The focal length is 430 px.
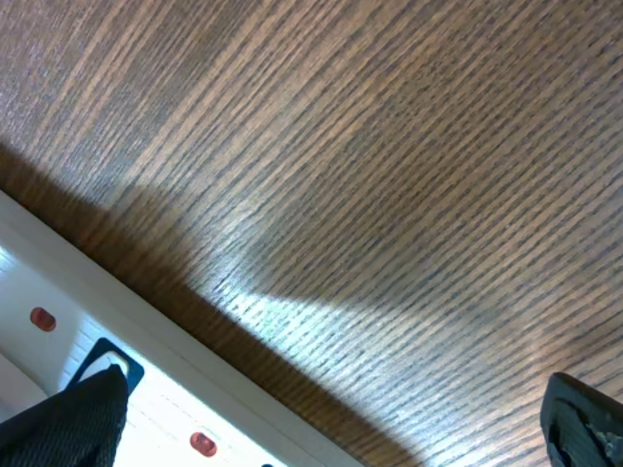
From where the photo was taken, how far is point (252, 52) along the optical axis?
0.104m

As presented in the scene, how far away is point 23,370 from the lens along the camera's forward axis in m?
0.120

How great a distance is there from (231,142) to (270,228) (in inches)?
0.96

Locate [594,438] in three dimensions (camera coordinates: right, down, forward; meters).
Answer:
(0.051, 0.037, 0.074)

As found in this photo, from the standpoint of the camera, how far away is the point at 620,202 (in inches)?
3.42

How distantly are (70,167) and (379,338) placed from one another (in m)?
0.102

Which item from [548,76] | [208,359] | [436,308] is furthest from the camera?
[208,359]

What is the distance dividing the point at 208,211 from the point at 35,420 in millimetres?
63

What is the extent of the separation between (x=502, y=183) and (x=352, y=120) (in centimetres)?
3.7

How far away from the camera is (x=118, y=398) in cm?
9.4

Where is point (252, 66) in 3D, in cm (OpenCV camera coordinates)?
(-1.4, -4.0, 10.5)

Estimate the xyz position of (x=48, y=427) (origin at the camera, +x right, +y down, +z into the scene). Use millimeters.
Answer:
(-43, 32, 72)

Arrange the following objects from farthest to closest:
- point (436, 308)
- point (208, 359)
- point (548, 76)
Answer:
point (208, 359)
point (436, 308)
point (548, 76)

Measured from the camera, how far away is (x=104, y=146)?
0.125 meters

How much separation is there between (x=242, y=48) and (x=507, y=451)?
122 mm

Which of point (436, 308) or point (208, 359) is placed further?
point (208, 359)

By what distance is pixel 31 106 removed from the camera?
129 mm

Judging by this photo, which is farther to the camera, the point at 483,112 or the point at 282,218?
the point at 282,218

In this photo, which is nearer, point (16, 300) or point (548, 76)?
point (548, 76)

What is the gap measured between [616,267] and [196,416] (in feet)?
0.353

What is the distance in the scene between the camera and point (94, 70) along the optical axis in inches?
4.71

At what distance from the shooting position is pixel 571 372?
0.099 meters

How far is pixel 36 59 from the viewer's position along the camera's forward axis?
0.125 meters
